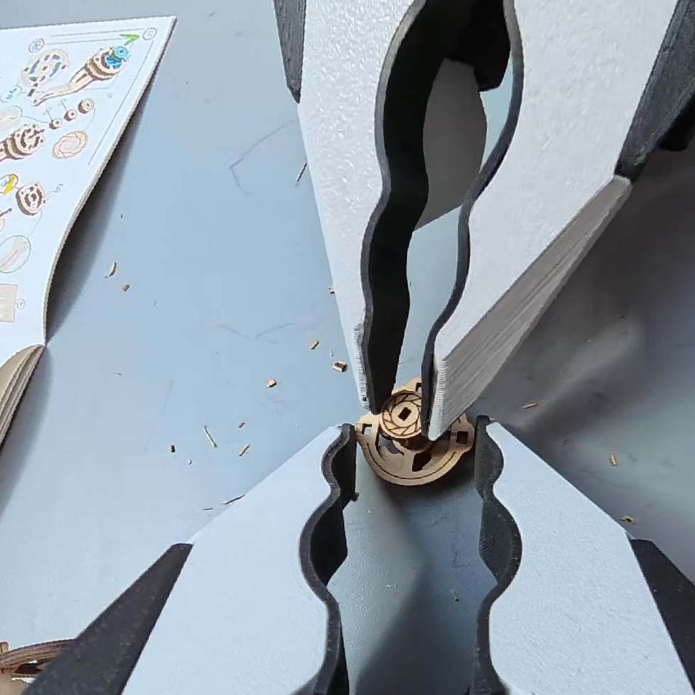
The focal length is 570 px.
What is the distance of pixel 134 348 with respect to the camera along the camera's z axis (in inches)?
8.04

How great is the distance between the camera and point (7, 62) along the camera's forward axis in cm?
30.5

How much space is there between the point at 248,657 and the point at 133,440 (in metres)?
0.128

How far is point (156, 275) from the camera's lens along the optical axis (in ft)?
0.713

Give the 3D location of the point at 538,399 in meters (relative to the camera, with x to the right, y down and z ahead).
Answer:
(0.053, 0.016, 0.150)

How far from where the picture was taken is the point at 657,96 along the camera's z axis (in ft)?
0.302

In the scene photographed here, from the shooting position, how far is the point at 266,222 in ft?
0.701

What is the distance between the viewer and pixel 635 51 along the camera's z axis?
93 millimetres

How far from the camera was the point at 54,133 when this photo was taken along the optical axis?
10.40 inches

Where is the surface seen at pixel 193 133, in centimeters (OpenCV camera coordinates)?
(-5.4, -7.3, 24.7)

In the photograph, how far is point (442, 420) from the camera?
12.7cm

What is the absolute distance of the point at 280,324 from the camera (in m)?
0.190

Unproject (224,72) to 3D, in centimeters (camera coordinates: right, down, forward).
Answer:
(-4.3, -9.8, 25.8)
